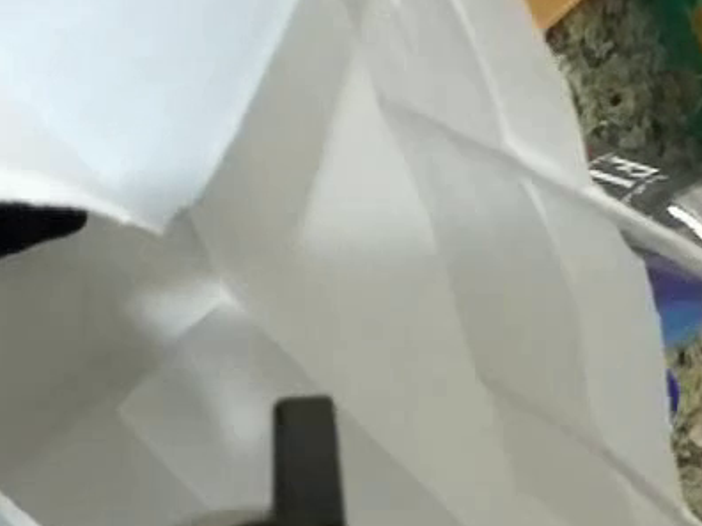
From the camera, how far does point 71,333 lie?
51.5 cm

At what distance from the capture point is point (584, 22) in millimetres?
623

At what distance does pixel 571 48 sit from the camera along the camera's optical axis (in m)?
0.625

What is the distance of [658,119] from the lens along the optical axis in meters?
0.658

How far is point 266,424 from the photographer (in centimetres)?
43.4

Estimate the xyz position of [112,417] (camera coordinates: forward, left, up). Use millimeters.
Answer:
(485, 90, -58)

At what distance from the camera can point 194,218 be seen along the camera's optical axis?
525 millimetres

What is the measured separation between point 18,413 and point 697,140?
1.197ft

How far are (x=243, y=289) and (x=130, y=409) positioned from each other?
65mm

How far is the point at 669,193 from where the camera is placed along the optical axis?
530 mm

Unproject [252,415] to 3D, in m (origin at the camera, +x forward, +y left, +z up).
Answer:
(0.443, 0.034, -0.053)

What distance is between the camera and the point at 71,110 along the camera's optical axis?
7.97 inches

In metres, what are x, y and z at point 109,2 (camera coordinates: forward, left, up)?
(0.219, 0.040, 0.043)

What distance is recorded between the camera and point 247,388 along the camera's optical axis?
0.466m
